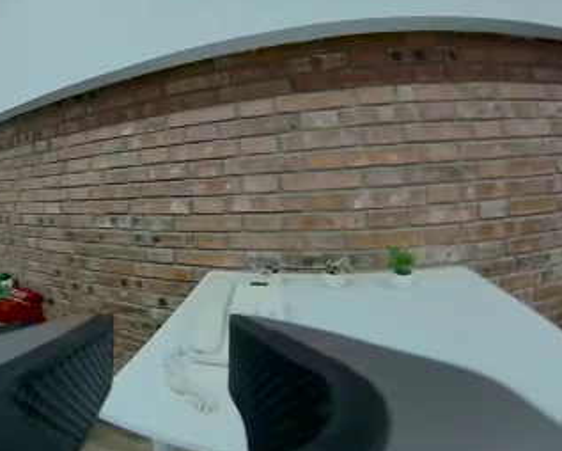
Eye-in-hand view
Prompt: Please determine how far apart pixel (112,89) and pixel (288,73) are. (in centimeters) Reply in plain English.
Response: From pixel (112,89) to pixel (288,73) it is 62.8 cm.

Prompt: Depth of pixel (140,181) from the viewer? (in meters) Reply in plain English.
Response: Pixel (140,181) lies at roughly 0.815 m from the camera.

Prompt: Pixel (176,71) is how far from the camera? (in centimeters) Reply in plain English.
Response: The estimated depth of pixel (176,71) from the camera is 74.9 cm.

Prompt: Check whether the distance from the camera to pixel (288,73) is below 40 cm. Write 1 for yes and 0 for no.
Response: 0

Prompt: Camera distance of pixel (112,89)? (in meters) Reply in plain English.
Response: The distance from the camera to pixel (112,89) is 0.757 m.

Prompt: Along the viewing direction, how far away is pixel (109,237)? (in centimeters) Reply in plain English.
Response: Pixel (109,237) lies at roughly 85.2 cm from the camera.

